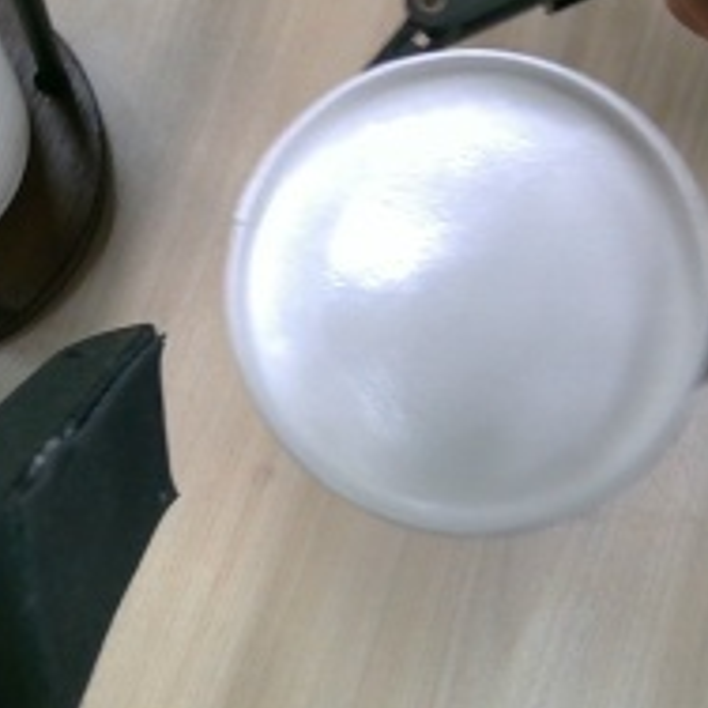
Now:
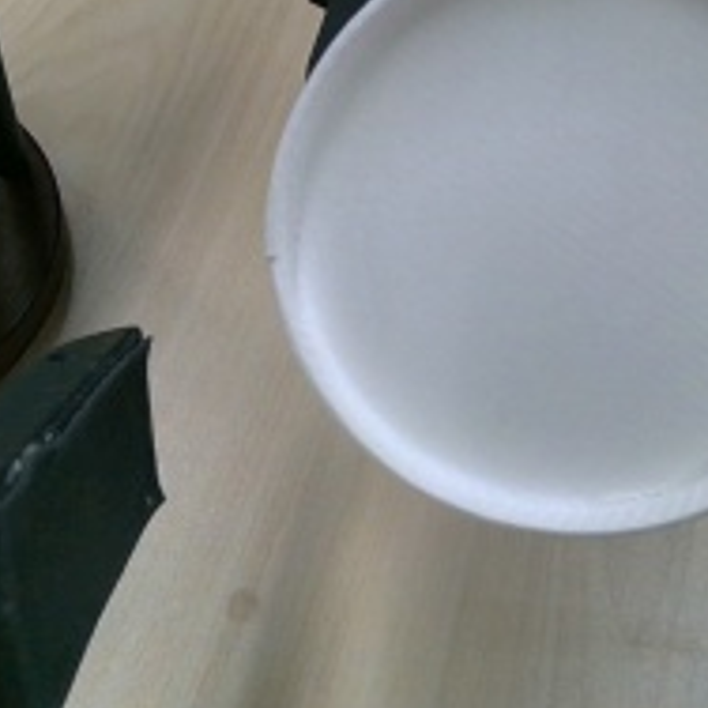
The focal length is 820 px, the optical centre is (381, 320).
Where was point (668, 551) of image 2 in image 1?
hidden
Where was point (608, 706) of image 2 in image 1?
[523, 553]
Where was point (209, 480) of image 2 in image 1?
[236, 376]
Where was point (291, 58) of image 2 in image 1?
out of view
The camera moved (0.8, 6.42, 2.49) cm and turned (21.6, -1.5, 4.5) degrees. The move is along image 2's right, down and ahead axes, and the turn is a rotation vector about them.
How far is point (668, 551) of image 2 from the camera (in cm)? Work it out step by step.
Same point in image 1: hidden, so can't triangulate
Estimated depth ≈ 18.5 cm
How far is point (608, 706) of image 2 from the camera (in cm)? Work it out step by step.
Same point in image 1: (523, 553)
Lens distortion: small
Corrected for the turn = (523, 553) rotated by (-21.6, 1.5, -4.5) degrees = (613, 934)
Parallax in y = 934 − 706 = 228 px
Pixels from centre = 934 − 320 = 614 px
Depth = (focal length × move down − pixels from centre × move ahead) / parallax = (820 × 6.42 − 614 × 2.49) / 228 = (5264.4 − 1528.86) / 228 = 3735.54 / 228 = 16.4 cm
